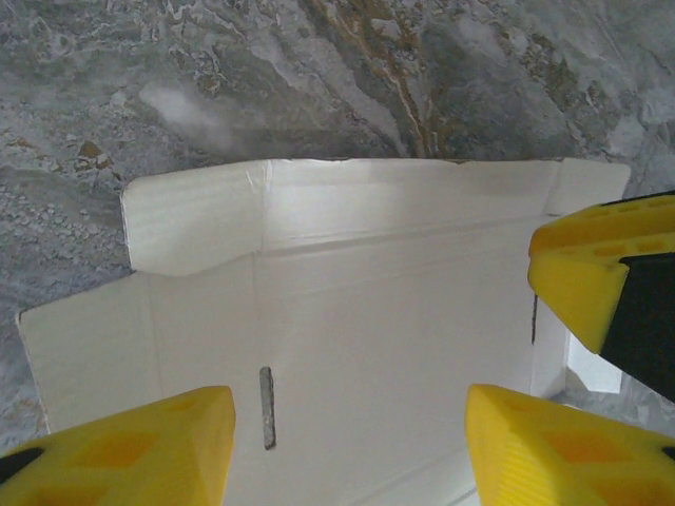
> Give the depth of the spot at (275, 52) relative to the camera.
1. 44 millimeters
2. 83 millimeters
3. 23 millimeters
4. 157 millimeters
4.
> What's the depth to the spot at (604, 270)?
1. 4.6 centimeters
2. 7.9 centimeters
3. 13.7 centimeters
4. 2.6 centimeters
3.
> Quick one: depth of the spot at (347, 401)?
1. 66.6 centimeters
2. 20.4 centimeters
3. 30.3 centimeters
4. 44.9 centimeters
2.
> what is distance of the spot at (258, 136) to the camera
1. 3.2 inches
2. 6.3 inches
2.
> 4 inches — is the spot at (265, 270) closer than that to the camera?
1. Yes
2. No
2.
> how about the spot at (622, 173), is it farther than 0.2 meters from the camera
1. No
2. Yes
2.
